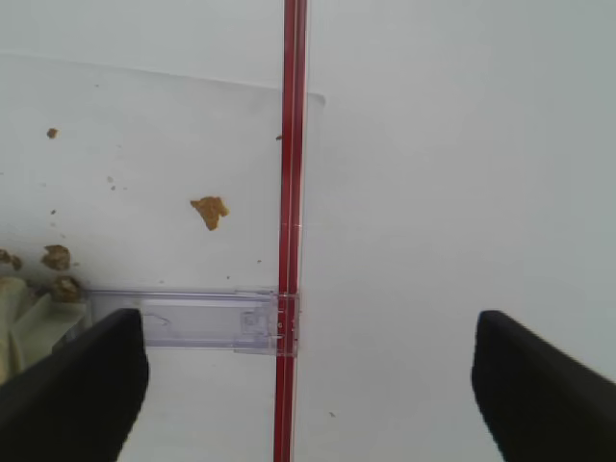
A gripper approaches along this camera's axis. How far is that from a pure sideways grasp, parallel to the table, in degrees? 71
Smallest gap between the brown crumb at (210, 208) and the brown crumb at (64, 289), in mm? 76
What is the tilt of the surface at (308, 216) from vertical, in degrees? 90
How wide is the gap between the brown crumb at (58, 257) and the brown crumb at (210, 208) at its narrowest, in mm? 72
